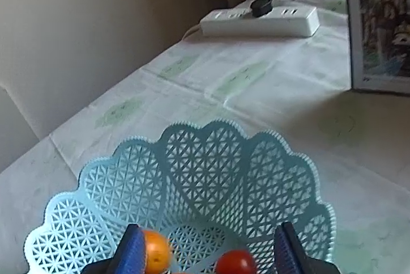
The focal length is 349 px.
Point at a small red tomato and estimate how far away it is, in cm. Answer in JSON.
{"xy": [236, 268], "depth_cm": 20.6}
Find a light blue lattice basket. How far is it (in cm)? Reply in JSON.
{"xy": [202, 160], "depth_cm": 28.1}
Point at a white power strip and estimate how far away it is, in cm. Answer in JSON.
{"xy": [262, 22], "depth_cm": 48.2}
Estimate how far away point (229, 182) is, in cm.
27.0
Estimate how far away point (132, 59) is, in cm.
82.9
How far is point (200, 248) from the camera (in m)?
0.252
